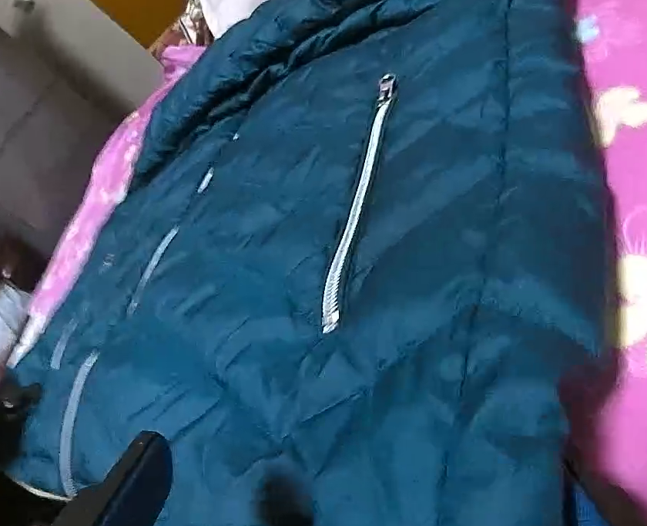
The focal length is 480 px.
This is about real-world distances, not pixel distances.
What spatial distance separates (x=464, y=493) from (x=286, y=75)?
0.368 meters

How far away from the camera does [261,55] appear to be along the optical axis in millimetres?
385

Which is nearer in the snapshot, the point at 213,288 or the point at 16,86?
the point at 213,288

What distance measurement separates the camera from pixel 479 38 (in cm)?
21.6

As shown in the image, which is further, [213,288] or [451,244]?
[213,288]

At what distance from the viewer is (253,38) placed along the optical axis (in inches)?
15.42

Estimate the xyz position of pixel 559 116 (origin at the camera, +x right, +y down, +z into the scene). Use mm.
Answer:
(84, -54, 151)

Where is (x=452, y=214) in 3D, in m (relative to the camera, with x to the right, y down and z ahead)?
(0.043, -0.017, 0.156)

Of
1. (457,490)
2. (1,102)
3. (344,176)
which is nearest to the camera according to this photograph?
(457,490)

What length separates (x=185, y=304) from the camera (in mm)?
234

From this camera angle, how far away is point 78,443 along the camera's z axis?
0.226 m

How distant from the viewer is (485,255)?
5.23 inches

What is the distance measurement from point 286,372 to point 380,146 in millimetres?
118

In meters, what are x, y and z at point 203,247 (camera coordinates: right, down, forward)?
(-0.070, -0.009, 0.272)

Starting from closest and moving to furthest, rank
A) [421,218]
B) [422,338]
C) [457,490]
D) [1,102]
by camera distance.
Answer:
[457,490], [422,338], [421,218], [1,102]

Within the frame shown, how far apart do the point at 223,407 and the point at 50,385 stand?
246 millimetres

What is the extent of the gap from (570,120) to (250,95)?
1.068ft

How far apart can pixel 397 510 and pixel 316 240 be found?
12.7 centimetres

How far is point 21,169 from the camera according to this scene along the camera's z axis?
135.6 cm

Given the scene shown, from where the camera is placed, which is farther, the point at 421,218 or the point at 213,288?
the point at 213,288

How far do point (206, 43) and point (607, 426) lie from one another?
1.279m

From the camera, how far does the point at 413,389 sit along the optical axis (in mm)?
120

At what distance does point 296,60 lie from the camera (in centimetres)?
37.2
